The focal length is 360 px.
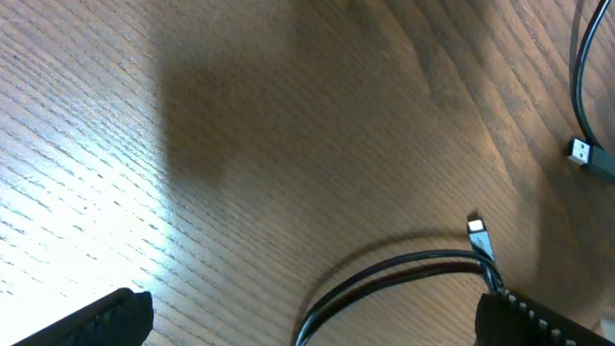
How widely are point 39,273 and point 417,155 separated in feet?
0.597

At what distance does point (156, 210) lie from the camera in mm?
159

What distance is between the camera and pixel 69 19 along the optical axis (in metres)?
0.137

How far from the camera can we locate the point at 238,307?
7.06 inches

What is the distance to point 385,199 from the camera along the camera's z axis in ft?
0.614

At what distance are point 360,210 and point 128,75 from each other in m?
0.121

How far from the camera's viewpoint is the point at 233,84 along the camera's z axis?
15.6 centimetres

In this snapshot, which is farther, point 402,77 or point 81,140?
point 402,77

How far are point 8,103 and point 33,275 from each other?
0.071 metres

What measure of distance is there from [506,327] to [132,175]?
5.74 inches

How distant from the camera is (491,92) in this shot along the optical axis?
0.189m

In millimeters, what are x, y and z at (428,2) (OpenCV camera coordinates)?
(57, -81, 170)

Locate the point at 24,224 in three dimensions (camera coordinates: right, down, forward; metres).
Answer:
(-0.115, 0.021, 0.148)

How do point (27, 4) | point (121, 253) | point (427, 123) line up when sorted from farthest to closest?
point (427, 123) > point (121, 253) > point (27, 4)

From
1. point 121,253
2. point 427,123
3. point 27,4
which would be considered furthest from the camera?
point 427,123

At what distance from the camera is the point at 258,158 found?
0.166m

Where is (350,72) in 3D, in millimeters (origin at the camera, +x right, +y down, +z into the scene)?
(20, -47, 168)

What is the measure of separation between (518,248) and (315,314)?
0.134 meters

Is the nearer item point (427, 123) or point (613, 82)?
point (427, 123)

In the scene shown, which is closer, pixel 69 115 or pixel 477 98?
pixel 69 115

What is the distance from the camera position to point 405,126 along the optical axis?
181mm

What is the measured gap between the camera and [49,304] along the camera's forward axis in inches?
6.17

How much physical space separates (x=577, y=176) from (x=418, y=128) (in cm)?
12.1
